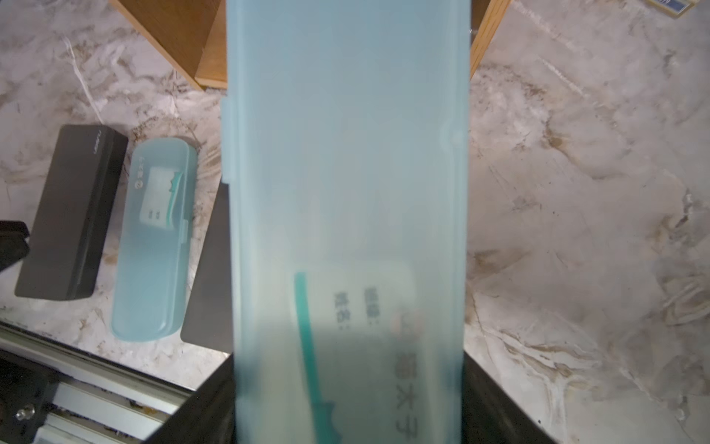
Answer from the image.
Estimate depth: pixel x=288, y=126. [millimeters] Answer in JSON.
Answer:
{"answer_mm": 74}
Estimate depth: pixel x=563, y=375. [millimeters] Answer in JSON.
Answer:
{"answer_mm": 233}
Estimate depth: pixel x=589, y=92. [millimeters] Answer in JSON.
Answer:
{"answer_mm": 278}
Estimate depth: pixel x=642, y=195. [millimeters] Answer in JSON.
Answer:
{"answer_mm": 254}
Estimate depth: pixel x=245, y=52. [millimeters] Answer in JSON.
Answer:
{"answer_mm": 73}
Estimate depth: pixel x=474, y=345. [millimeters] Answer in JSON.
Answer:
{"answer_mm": 245}
